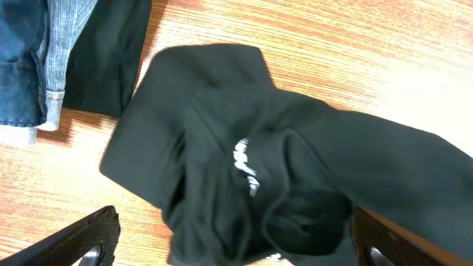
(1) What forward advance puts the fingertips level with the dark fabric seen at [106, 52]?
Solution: 12.4 cm.
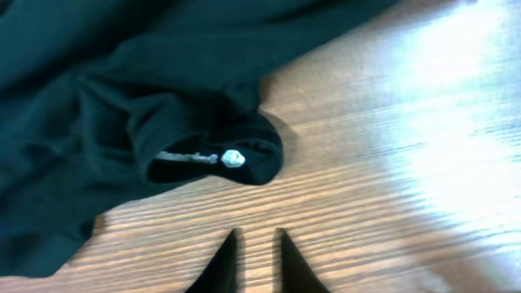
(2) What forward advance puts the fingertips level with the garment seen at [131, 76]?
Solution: 15.2 cm.
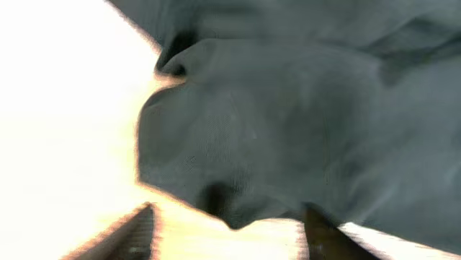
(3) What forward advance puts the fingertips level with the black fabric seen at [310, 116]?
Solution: 11.1 cm.
